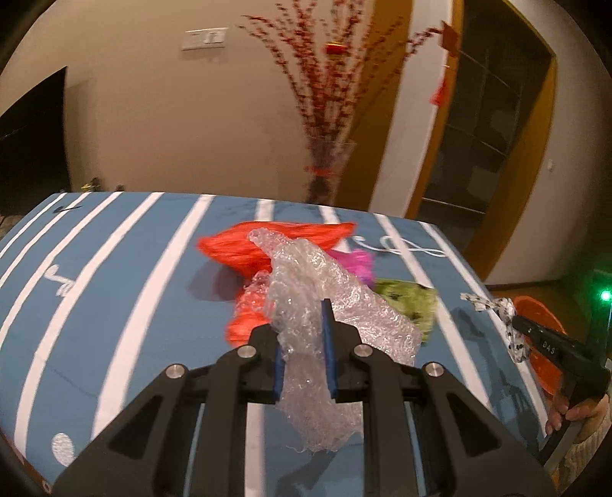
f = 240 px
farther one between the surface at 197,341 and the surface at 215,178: The surface at 215,178
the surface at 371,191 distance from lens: 966 mm
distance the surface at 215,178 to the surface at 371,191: 662 mm
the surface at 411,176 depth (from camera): 948 mm
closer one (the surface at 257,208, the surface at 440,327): The surface at 440,327
